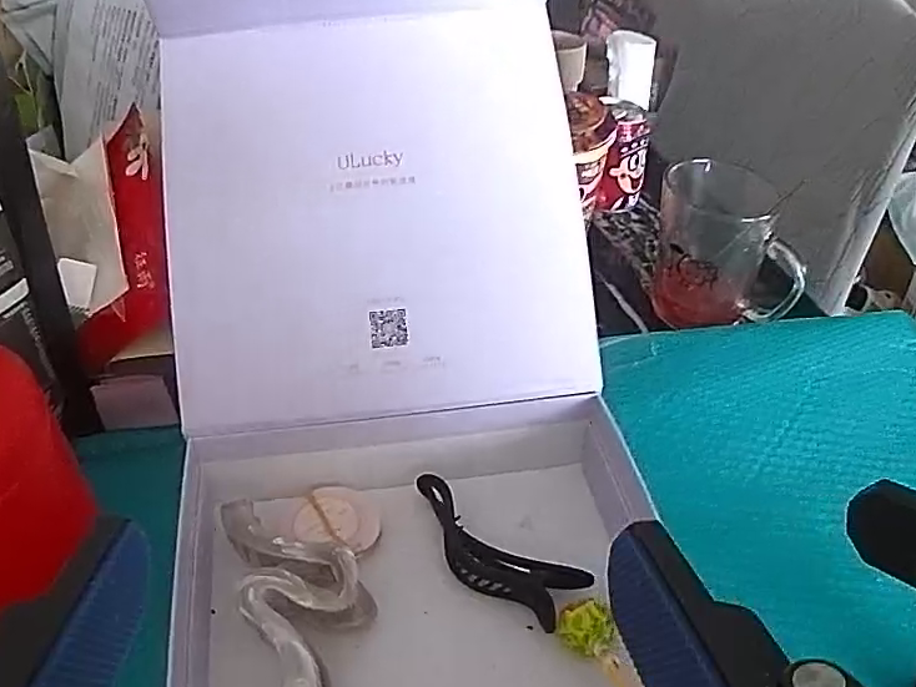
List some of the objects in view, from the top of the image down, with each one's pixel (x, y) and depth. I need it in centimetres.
1. glass mug: [716, 228], 45.7 cm
2. black hair clip: [487, 570], 35.2 cm

